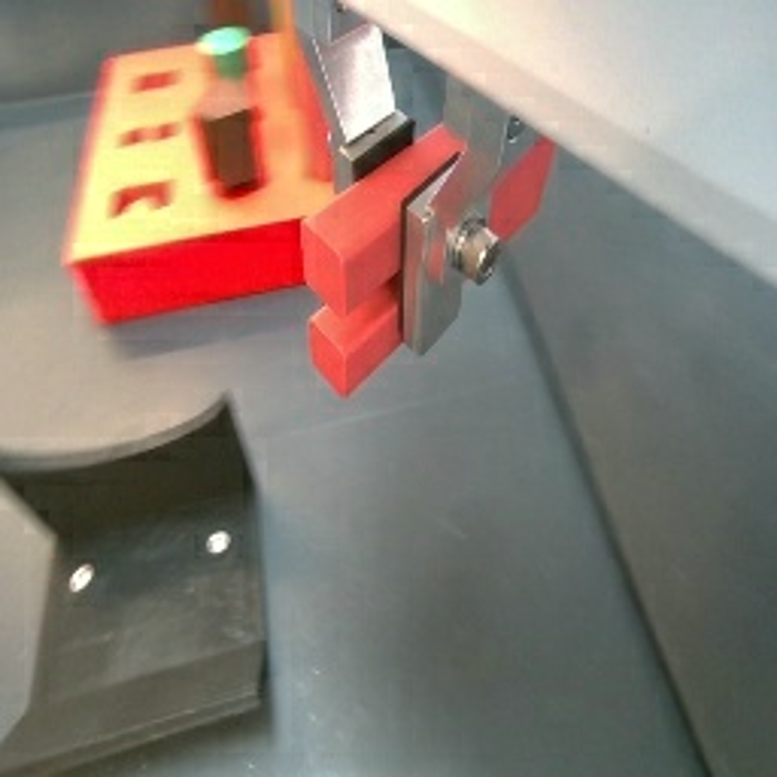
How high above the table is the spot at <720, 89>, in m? 0.239
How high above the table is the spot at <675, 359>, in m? 0.059
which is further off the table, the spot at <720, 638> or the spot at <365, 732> spot at <720, 638>
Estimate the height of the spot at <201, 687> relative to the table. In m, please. 0.025
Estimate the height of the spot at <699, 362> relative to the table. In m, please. 0.066
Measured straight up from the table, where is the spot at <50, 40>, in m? 0.040
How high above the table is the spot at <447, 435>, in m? 0.000
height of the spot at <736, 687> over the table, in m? 0.028
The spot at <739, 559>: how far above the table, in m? 0.047
